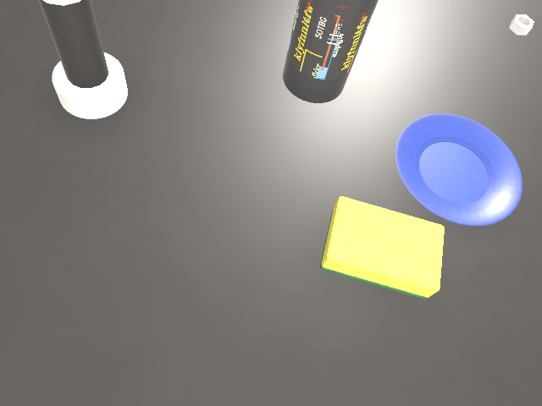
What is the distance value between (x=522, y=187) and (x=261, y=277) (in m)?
0.305

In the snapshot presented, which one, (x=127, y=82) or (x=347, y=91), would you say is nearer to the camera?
(x=127, y=82)

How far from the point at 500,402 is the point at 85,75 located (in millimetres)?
493

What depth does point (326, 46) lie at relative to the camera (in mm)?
470

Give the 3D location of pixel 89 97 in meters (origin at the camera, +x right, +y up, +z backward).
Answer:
(-0.182, 0.106, -0.467)

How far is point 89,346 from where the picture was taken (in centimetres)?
39.2

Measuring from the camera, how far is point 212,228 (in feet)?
1.496

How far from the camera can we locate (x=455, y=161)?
529 mm

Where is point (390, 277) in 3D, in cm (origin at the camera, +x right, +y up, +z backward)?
(11.0, -6.9, -42.6)

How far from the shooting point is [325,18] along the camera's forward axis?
442mm

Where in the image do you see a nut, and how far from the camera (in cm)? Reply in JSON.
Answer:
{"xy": [521, 24], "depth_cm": 64.2}

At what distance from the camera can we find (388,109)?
55.7cm

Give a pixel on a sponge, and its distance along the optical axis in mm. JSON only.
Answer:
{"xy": [384, 248], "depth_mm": 437}

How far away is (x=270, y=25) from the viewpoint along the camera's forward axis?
59.7cm

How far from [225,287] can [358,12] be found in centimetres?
28.5

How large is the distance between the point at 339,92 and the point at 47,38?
13.58 inches

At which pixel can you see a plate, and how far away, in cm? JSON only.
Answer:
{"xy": [459, 169], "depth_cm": 52.4}

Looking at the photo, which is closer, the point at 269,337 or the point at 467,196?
the point at 269,337

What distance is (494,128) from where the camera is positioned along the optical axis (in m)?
0.565

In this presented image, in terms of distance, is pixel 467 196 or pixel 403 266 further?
pixel 467 196
